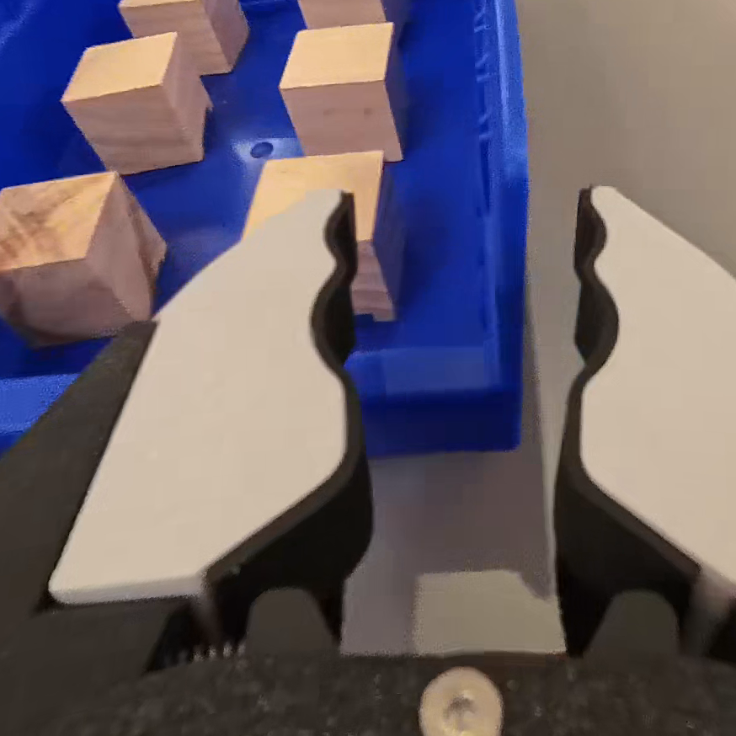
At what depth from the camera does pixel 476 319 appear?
212 mm

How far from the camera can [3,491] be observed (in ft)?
0.259

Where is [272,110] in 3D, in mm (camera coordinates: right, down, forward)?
(-41, -117, 296)

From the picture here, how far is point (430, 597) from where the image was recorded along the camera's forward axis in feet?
0.582

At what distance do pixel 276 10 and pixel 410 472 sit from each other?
0.271 meters

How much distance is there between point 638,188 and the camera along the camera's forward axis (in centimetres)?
22.8

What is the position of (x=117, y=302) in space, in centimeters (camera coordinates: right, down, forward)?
(-7.6, -2.4, 22.8)

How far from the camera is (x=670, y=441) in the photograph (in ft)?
0.241

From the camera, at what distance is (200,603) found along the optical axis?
2.73 inches

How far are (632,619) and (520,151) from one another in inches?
3.52

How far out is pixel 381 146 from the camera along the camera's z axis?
0.257 meters

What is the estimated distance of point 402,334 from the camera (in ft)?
0.709

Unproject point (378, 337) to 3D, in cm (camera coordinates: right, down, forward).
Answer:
(0.5, -1.2, 21.8)

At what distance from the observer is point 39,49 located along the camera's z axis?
0.291 meters
